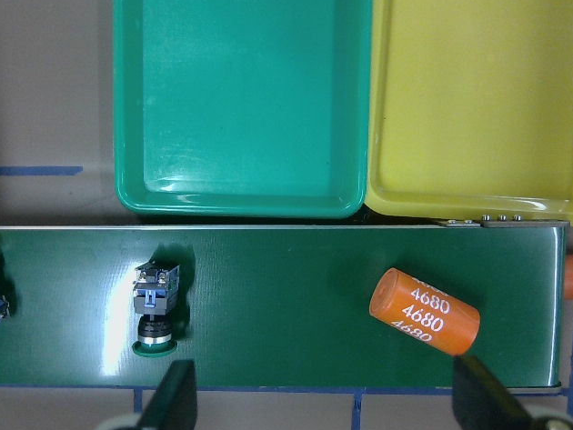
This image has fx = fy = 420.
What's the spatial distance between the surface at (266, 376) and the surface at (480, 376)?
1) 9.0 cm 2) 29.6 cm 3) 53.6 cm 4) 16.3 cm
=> 2
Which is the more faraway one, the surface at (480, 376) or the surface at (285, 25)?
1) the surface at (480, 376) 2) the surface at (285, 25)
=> 2
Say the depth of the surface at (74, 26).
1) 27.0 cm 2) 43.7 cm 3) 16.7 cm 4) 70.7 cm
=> 2
